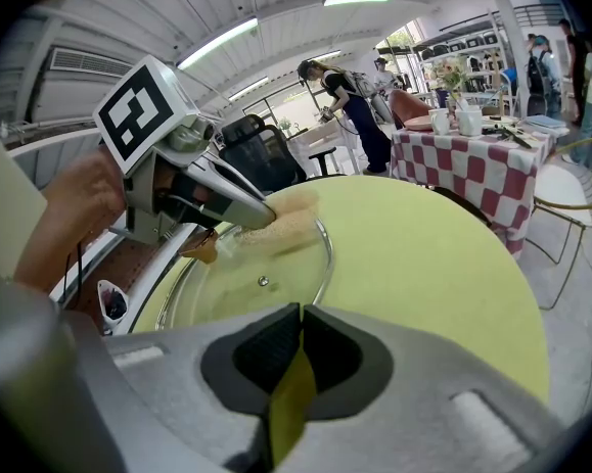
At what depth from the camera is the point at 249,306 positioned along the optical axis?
0.159 metres

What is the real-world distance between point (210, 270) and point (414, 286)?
0.961 feet

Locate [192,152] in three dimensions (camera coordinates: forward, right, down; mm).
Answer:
(117, -97, -77)

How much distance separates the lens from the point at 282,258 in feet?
0.626

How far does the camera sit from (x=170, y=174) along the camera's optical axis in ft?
0.337

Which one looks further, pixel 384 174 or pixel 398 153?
pixel 384 174

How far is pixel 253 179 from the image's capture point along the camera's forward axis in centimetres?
109.9

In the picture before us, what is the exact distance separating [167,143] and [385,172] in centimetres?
215.2

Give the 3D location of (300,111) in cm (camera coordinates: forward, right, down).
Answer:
(412.6, 11.2, -402.9)

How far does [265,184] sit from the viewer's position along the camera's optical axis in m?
1.145

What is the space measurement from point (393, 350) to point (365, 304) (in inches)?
2.40

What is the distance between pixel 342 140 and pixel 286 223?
1.847 m

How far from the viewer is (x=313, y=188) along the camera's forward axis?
30.9 cm

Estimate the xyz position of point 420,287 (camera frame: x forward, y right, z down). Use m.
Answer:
(0.094, 0.092, 0.039)

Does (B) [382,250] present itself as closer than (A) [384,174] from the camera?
Yes

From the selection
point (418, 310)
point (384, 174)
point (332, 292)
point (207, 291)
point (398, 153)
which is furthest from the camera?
point (384, 174)

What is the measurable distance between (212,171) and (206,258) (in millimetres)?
111

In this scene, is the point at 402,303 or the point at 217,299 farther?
the point at 217,299

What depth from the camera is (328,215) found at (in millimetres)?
214

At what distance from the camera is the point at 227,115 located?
12.838 ft

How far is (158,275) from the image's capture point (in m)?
0.966

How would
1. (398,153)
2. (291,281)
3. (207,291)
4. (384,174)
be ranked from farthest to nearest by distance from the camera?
(384,174) → (398,153) → (207,291) → (291,281)

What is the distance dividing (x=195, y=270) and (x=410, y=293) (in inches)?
13.64
